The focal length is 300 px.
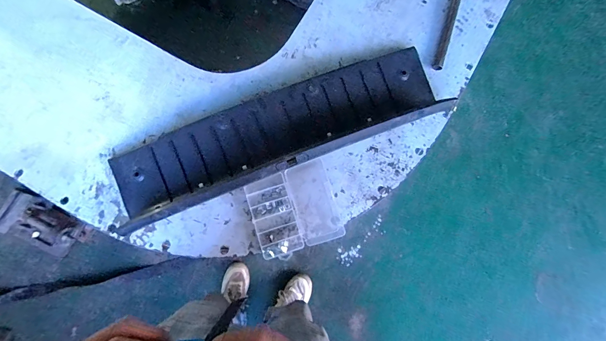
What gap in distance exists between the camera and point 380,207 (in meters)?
1.323

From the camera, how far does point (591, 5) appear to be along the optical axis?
1.485 metres

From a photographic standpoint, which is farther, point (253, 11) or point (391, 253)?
point (253, 11)

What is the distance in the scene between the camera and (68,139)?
0.821m

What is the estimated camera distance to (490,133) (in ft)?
4.803

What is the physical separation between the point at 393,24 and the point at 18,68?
42.64 inches

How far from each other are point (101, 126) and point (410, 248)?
3.931 ft

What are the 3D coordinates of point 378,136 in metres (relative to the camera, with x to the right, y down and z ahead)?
(0.207, -0.092, 0.826)

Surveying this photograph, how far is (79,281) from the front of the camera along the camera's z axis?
125.6 cm

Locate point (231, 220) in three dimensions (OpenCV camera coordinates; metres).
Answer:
(-0.184, 0.128, 0.777)

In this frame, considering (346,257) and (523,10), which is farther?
(523,10)

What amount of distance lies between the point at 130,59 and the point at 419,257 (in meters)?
1.259

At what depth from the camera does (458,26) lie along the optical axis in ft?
2.999

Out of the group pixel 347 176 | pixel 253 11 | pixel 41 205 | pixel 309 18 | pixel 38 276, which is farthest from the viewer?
pixel 253 11

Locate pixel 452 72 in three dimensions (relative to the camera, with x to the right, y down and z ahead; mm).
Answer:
(438, -288, 887)

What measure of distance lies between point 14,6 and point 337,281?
4.678 ft

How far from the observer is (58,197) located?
0.784 metres

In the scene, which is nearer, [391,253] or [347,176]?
[347,176]

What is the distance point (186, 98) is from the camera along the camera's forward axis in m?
0.827

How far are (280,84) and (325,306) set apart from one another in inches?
35.34

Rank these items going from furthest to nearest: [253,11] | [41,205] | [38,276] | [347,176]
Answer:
[253,11] > [38,276] > [41,205] > [347,176]

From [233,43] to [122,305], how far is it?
4.452 ft

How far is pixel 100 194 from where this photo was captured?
78.3 centimetres
